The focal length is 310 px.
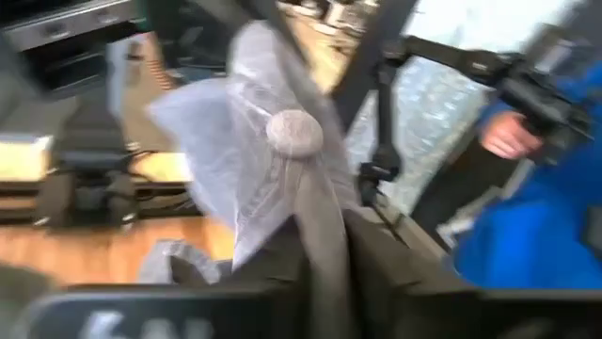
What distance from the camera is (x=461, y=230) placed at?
1.62 m

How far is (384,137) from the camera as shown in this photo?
29.24 inches

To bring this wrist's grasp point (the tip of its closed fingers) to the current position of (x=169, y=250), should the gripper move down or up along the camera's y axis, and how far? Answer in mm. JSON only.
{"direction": "down", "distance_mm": 80}

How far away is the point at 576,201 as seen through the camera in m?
0.58

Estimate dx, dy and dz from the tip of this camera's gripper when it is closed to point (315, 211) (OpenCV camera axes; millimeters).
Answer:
(-6, -7, -16)

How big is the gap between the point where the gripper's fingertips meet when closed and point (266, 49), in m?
0.07

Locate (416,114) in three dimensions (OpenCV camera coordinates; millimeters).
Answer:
(844, -428, 2267)

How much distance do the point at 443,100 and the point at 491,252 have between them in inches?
67.09

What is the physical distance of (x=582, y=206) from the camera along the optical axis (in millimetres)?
571

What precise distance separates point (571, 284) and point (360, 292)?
0.70 meters

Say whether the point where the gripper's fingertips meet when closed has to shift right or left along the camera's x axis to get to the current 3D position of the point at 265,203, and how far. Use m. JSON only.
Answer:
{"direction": "left", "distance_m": 0.022}

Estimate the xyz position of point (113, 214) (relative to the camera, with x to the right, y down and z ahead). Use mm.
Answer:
(-297, 66, 473)

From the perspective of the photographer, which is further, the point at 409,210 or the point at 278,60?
the point at 409,210

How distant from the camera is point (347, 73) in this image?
1.632 ft

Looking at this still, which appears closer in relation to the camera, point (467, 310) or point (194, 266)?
point (467, 310)

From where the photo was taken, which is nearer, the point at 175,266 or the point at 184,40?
the point at 184,40

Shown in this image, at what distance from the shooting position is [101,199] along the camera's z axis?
1.509 ft

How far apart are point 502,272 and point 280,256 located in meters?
0.75

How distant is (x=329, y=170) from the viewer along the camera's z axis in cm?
10.5

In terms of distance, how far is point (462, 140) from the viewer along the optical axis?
2089 millimetres

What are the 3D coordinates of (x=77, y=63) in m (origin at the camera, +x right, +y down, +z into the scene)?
(-0.112, -0.054, 0.149)

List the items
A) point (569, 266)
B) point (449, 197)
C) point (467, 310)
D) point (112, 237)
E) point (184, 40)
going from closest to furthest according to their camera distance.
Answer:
1. point (467, 310)
2. point (184, 40)
3. point (112, 237)
4. point (569, 266)
5. point (449, 197)

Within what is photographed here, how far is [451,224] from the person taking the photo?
167.5 centimetres

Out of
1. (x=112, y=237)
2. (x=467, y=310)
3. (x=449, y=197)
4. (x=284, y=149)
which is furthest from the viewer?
(x=449, y=197)

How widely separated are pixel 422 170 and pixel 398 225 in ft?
1.51

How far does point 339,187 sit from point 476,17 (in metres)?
2.27

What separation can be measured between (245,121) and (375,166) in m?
0.69
